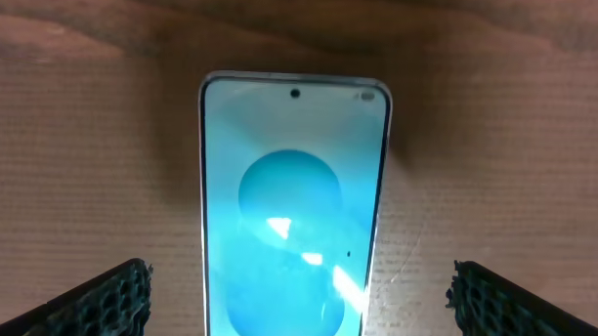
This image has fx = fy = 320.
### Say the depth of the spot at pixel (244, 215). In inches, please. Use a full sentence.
The z-distance from the camera to the spot at pixel (244, 215) is 4.8 inches.

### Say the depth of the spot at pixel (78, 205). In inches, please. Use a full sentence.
The z-distance from the camera to the spot at pixel (78, 205) is 5.3 inches.

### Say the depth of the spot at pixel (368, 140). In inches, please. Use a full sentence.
The z-distance from the camera to the spot at pixel (368, 140) is 4.5 inches.

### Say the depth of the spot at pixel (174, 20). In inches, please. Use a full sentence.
The z-distance from the camera to the spot at pixel (174, 20) is 4.5 inches.

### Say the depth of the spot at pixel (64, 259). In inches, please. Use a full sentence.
The z-distance from the camera to the spot at pixel (64, 259) is 5.5 inches.

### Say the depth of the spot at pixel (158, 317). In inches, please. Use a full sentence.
The z-distance from the camera to the spot at pixel (158, 317) is 5.8 inches.

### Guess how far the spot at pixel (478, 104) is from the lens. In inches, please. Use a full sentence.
In this image, the depth of the spot at pixel (478, 104) is roughly 4.8 inches.

